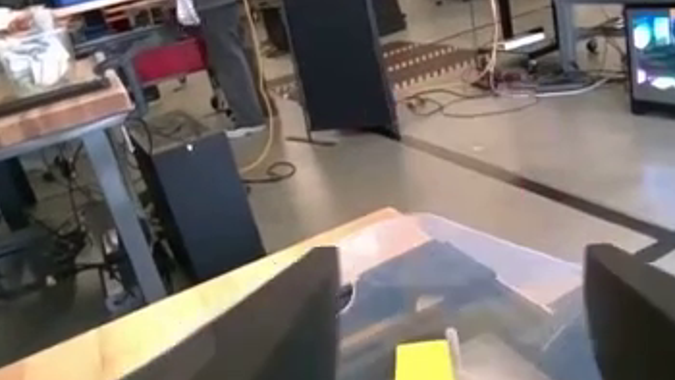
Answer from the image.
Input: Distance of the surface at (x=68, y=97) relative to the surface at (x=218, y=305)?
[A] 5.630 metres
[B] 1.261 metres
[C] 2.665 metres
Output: B
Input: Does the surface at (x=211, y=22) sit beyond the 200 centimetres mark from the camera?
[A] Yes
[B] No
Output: A
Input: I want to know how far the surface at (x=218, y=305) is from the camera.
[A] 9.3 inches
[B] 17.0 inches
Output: B
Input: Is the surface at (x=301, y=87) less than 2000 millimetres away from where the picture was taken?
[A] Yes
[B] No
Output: B
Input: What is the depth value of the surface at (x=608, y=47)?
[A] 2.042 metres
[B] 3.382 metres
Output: B
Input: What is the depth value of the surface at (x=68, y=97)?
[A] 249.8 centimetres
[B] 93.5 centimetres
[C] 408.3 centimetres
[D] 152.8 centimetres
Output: D
